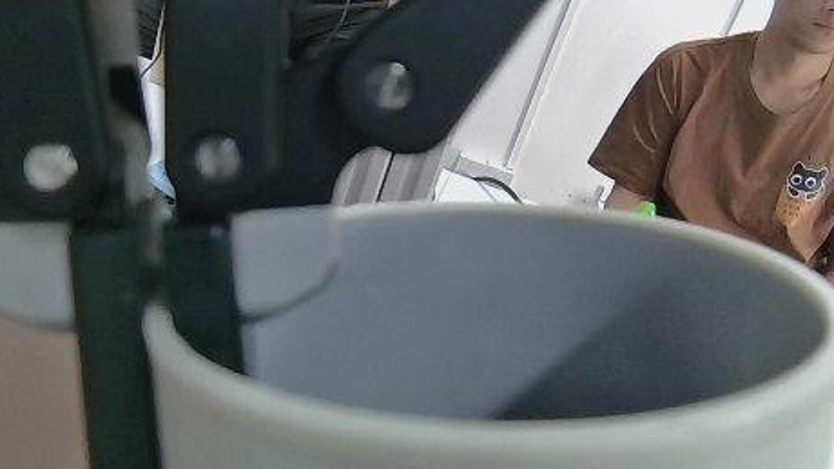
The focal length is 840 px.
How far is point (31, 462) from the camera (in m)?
0.415
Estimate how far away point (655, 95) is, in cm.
153.0
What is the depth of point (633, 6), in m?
2.307
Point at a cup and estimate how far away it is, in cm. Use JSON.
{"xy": [537, 430], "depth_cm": 7.1}
